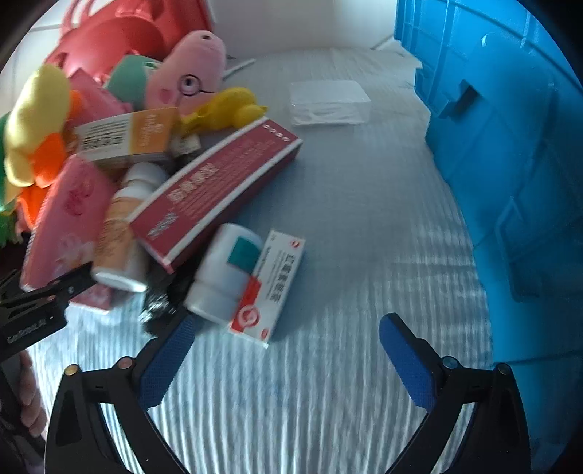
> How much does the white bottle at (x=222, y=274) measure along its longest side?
approximately 60 mm
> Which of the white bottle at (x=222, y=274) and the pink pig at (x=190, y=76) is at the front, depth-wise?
the white bottle
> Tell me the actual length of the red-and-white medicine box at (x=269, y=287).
approximately 69 mm
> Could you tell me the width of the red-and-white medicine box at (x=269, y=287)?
approximately 24 mm
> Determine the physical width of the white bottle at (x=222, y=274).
approximately 31 mm
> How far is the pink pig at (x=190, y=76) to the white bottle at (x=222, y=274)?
approximately 191 mm
